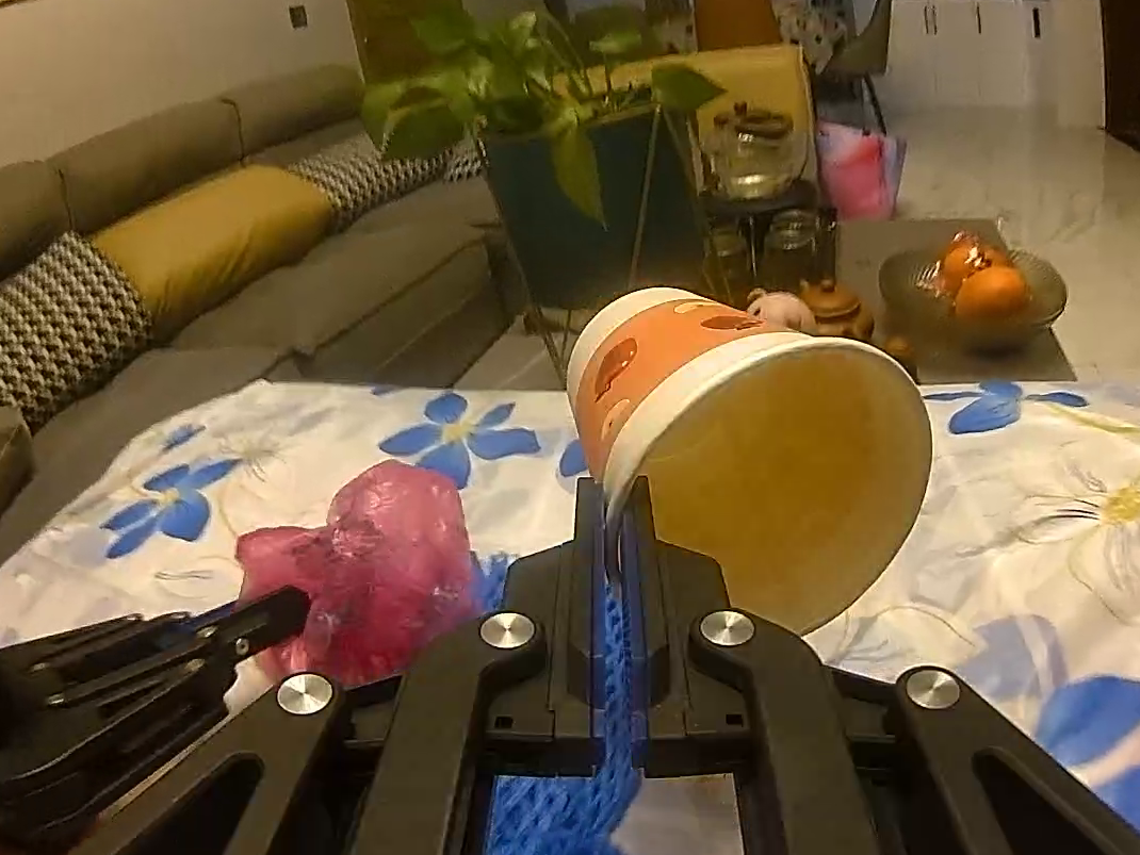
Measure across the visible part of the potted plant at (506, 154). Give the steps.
Physical size: about 25.6 cm
Endpoints: (373, 140), (693, 176)
Size in the image = sqrt((693 - 373)^2 + (176 - 140)^2) = 322 px
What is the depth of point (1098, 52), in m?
2.94
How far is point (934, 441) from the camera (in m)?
0.29
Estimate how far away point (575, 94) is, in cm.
46.2
